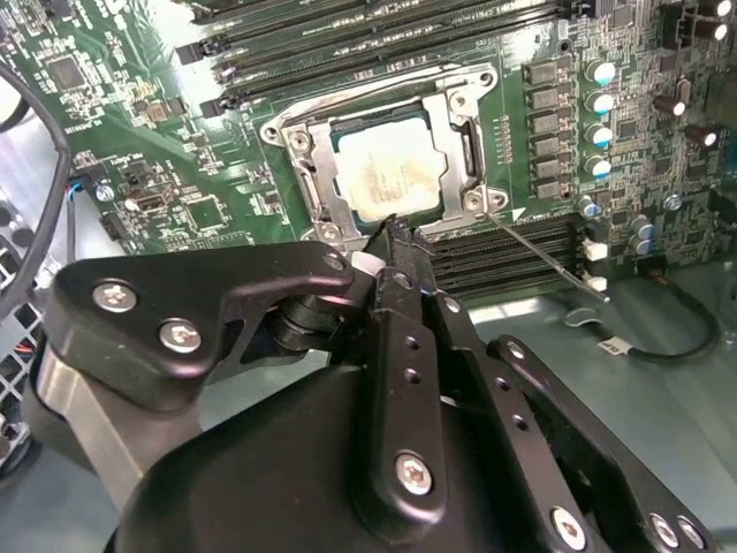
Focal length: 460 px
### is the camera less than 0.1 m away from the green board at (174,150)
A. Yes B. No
B

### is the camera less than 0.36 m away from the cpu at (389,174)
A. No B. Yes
B

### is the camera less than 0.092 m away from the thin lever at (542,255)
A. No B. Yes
A

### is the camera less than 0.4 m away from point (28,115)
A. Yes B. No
A

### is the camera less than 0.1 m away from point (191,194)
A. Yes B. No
B

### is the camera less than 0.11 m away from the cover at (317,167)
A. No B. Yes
A

